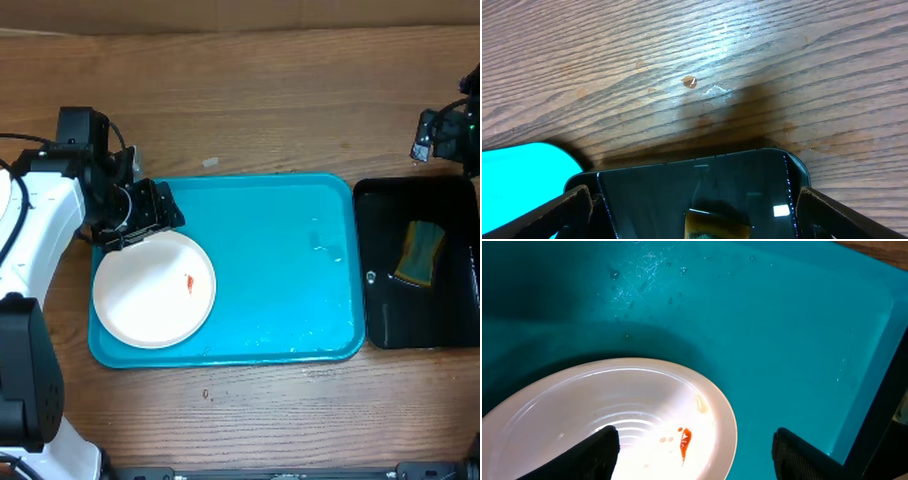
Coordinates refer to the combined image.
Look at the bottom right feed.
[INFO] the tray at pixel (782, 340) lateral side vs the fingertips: Right.
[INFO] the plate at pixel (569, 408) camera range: 13.5 cm.
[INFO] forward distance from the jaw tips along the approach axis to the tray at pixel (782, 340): 11.7 cm.
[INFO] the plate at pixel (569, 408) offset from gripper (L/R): 7.9 cm to the left.
